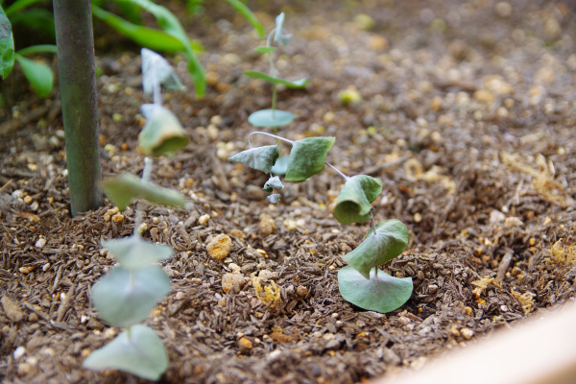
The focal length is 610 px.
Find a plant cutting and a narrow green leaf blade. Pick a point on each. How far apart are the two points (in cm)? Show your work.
Plant cutting: pixel (140, 252), depth ≈ 27.1 cm
Narrow green leaf blade: pixel (139, 191), depth ≈ 27.5 cm
Offset in the image plane ≈ 2.7 cm
Depth offset = 27.5 - 27.1 = 0.4 cm
Straight-line distance = √(offset in the image plane² + depth offset²) = √(2.7² + 0.4²) = 2.7 cm
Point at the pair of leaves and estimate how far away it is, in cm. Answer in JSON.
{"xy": [297, 158], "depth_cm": 32.9}
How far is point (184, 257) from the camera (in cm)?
36.4
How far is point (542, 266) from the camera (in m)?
0.378
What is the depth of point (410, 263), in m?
0.374
